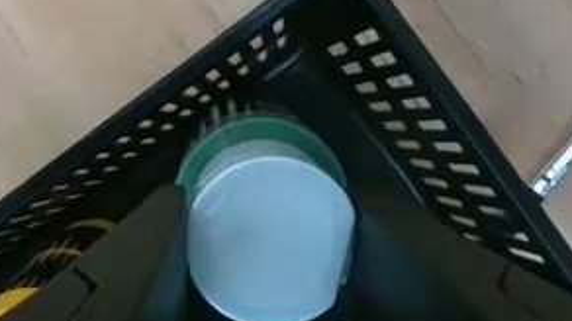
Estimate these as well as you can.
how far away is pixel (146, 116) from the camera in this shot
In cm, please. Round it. 15 cm
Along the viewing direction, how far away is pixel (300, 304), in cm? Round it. 10 cm
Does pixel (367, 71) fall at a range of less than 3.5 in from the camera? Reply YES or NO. NO
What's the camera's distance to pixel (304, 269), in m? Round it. 0.10 m
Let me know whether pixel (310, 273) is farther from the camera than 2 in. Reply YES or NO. YES
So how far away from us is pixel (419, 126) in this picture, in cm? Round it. 17 cm
